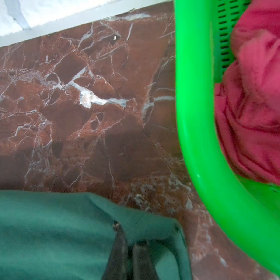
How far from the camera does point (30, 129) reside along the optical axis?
206 mm

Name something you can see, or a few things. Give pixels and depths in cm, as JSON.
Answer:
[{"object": "table", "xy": [55, 109], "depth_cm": 20.3}]

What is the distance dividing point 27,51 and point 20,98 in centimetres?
6.9

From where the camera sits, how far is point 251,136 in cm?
13.2

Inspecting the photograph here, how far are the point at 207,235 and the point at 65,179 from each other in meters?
0.162

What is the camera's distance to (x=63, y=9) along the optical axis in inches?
9.23

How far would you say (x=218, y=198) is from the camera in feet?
0.223

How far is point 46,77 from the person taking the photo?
0.698ft

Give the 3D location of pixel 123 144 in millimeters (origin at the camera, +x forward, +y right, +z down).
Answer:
(179, -20, 6)

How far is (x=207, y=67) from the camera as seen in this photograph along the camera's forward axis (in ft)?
0.255

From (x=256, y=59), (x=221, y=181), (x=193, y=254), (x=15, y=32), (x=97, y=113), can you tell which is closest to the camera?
(x=221, y=181)

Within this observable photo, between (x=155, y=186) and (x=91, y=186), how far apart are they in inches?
2.93

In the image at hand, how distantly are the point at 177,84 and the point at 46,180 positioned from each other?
0.192 metres

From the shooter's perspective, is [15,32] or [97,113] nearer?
[97,113]

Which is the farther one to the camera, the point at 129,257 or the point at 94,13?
the point at 94,13

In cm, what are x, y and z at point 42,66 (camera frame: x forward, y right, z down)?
(21.6, -14.1, -9.9)

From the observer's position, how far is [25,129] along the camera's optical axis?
0.681 ft

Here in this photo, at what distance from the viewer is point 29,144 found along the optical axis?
0.203 meters
